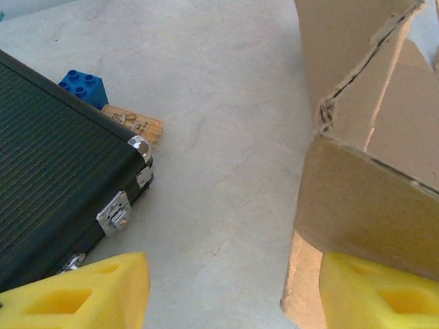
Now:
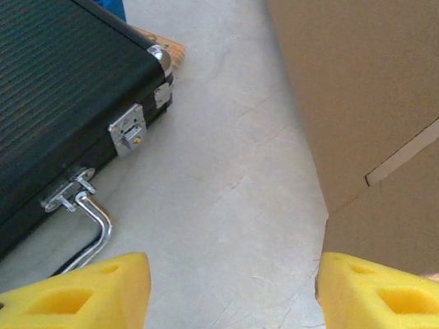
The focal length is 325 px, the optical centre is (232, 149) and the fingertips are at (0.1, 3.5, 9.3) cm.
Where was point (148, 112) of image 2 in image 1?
[132, 193]
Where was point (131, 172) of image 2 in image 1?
[119, 248]
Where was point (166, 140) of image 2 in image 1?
[151, 213]
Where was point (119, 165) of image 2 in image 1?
[108, 243]
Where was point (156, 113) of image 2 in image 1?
[140, 192]
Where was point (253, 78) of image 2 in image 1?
[227, 145]
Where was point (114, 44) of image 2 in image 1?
[98, 138]
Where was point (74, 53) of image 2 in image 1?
[63, 150]
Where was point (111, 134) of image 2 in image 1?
[99, 222]
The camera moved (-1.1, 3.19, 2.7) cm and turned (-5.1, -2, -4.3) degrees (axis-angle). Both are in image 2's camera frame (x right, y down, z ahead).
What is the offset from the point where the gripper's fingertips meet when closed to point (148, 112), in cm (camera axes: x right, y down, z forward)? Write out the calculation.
Same point in image 1: (132, 193)
Lens distortion: small
With the camera's turn undone = (132, 193) rotated by (5.1, 2, 4.3) degrees = (143, 156)
Shift in y = 156 − 112 = 44 px
Pixels from centre = 156 − 149 = 7 px
Depth = (focal length × move down − pixels from centre × move ahead) ÷ shift = (325 × 3.19 − 7 × 2.7) ÷ 44 = (1036.75 − 18.9) ÷ 44 = 1017.85 ÷ 44 = 23.1 cm
Right of the camera = (x − centre x) × depth ÷ focal length = (148 − 232) × 23.1 ÷ 325 = -6.0 cm
Down from the camera = (y − centre y) × depth ÷ focal length = (112 − 149) × 23.1 ÷ 325 = -2.6 cm
From the fingertips = (right, down, depth) − fingertips = (-6.0, -2.6, 23.1) − (0.1, 3.5, 9.3) = (-6.1, -6.1, 13.8) cm
If I closed now, would that point be between the fingertips? no
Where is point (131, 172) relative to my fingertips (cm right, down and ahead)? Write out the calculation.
Same point in image 1: (119, 248)
Lens distortion: small
With the camera's turn undone = (119, 248) rotated by (5.1, 2, 4.3) degrees = (128, 208)
Shift in y = 208 − 172 = 36 px
Pixels from centre = 208 − 149 = 59 px
Depth = (focal length × move down − pixels from centre × move ahead) ÷ shift = (325 × 3.19 − 59 × 2.7) ÷ 36 = (1036.75 − 159.3) ÷ 36 = 877.45 ÷ 36 = 24.4 cm
Right of the camera = (x − centre x) × depth ÷ focal length = (131 − 232) × 24.4 ÷ 325 = -7.6 cm
Down from the camera = (y − centre y) × depth ÷ focal length = (172 − 149) × 24.4 ÷ 325 = 1.7 cm
From the fingertips = (right, down, depth) − fingertips = (-7.6, 1.7, 24.4) − (0.1, 3.5, 9.3) = (-7.7, -1.8, 15.1) cm
If I closed now, would that point be between the fingertips? no
